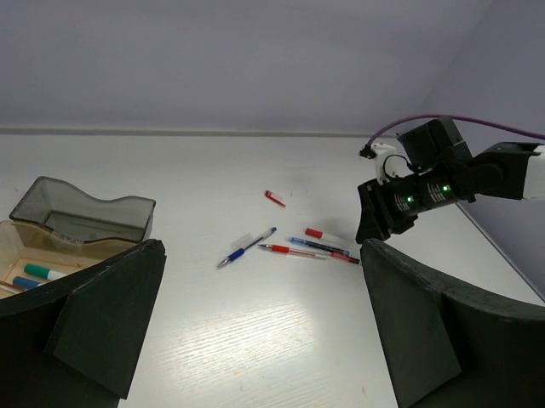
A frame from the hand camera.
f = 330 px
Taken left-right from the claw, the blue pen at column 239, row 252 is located 5.0 centimeters left.
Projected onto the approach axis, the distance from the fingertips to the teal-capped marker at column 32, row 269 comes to 12.3 centimeters.
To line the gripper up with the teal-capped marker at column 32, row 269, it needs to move 30.1 centimeters left.
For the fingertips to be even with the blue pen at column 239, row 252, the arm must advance 20.0 centimeters.
